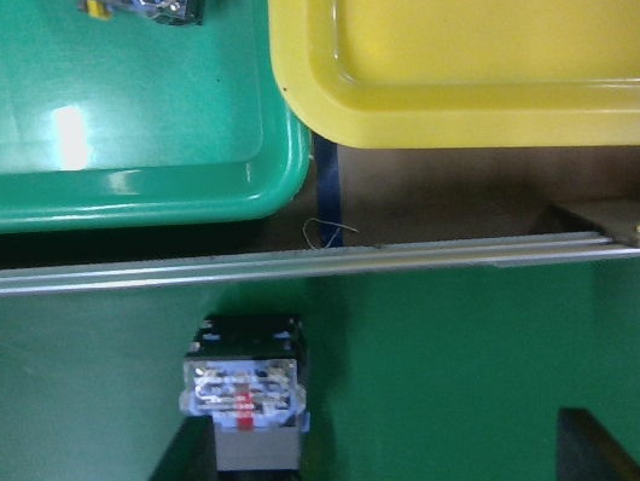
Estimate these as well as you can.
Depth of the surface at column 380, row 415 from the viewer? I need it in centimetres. around 23.5cm
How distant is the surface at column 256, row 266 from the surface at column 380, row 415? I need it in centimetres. around 9.0cm
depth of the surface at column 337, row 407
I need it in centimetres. around 24.1cm
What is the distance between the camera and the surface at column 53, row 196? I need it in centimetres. around 23.3cm
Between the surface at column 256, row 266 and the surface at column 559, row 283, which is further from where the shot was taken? the surface at column 559, row 283
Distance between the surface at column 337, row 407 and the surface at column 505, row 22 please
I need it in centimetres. around 17.4cm
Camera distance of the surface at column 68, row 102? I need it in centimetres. around 23.8cm
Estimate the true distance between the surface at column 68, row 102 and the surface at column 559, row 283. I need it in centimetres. around 22.2cm
